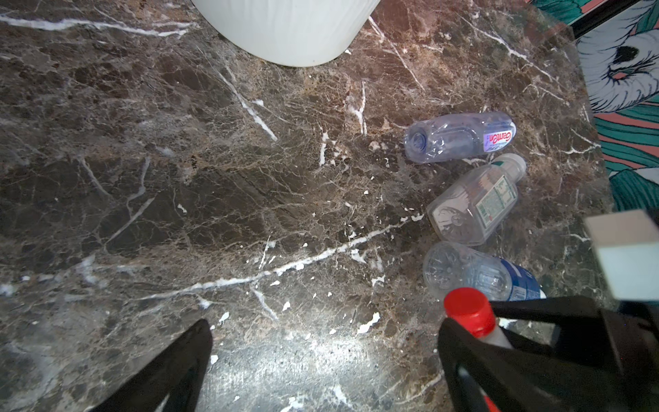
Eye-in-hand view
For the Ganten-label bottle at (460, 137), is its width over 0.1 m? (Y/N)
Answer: N
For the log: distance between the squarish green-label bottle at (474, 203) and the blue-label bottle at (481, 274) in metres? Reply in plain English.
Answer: Measured point to point, the squarish green-label bottle at (474, 203) and the blue-label bottle at (481, 274) are 0.071 m apart.
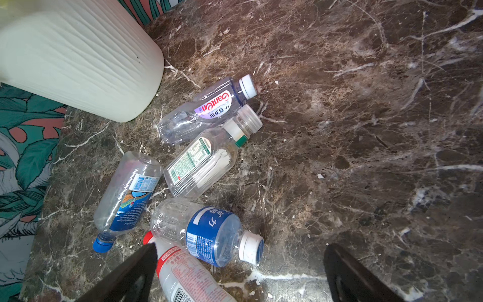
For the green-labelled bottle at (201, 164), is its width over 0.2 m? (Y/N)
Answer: N
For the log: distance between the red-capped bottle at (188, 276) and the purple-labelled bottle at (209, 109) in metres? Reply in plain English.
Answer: Measured point to point, the red-capped bottle at (188, 276) and the purple-labelled bottle at (209, 109) are 0.218 m apart.
